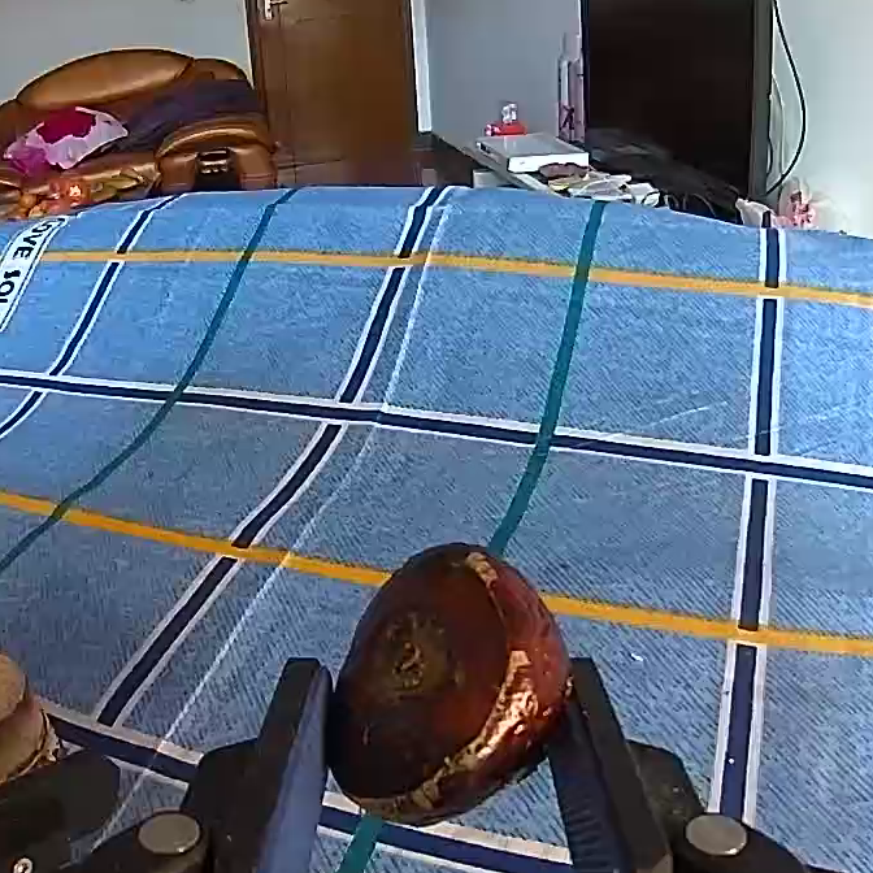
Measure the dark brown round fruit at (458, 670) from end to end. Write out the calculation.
Actual size ≈ 4.0 cm
Edges: (386, 820), (510, 565)
Apparent size = √((510 - 386)² + (820 - 565)²) = 284 px
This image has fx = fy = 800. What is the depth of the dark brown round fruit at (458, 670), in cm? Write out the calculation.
Distance from the camera = focal length · actual size / apparent size = 800 · 4.0 / 284 = 11.3 cm
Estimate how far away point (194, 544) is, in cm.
25.1
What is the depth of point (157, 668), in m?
0.21
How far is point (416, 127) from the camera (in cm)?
421.4
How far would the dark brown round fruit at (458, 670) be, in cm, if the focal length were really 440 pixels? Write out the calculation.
Distance from the camera = focal length · actual size / apparent size = 440 · 4.0 / 284 = 6.2 cm
